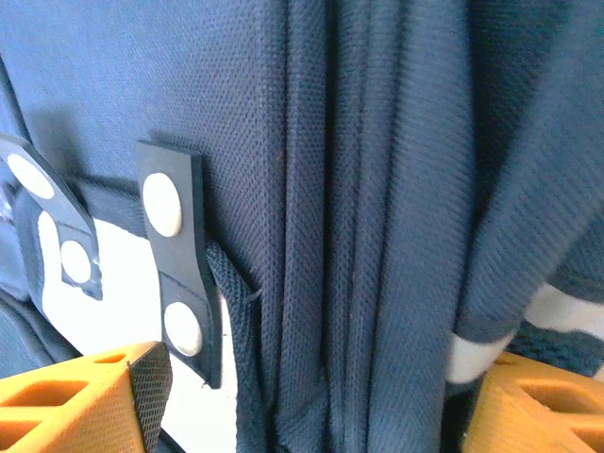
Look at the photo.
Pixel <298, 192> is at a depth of 7 centimeters.
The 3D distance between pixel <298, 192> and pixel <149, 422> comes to 6 centimeters.
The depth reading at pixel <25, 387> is 7 centimeters.
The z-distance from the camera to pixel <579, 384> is 7 centimeters.
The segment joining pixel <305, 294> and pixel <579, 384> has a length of 5 centimeters.
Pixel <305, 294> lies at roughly 8 centimeters from the camera.
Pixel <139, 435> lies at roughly 8 centimeters from the camera.
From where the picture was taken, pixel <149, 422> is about 8 centimeters away.
